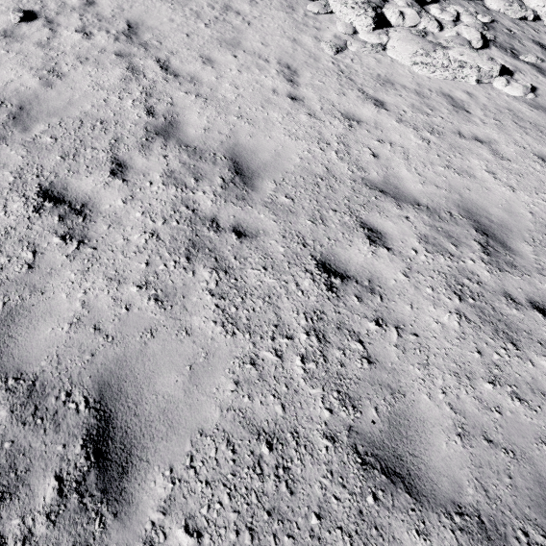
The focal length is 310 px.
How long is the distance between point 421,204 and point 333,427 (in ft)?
13.1

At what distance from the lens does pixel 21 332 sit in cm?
314

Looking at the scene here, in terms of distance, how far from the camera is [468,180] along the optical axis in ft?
19.2

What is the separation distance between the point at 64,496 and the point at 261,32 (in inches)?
413

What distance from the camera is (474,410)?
3.29 metres

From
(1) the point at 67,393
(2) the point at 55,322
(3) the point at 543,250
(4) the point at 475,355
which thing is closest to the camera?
(1) the point at 67,393

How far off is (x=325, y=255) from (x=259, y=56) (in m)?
6.27

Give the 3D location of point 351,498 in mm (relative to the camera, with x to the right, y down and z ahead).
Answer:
(656, 1901, 2684)

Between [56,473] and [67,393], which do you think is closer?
[56,473]

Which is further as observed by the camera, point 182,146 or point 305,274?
point 182,146

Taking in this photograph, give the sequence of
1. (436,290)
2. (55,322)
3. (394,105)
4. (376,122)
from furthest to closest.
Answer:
(394,105) → (376,122) → (436,290) → (55,322)

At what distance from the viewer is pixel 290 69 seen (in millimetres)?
7438

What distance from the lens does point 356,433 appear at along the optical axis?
301 cm

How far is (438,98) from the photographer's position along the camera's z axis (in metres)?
7.49

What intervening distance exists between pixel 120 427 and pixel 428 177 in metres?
6.09

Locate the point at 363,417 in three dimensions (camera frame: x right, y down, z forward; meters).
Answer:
(0.89, 1.42, 3.10)

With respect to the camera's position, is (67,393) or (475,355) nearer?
(67,393)

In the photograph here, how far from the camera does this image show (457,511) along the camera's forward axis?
8.90ft

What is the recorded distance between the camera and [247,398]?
306cm

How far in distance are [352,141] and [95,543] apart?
21.9 ft

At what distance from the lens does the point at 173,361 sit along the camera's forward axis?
3.18m

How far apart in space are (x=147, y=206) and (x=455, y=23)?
12.7 metres

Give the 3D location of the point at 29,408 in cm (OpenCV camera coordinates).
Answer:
(-220, 122, 274)
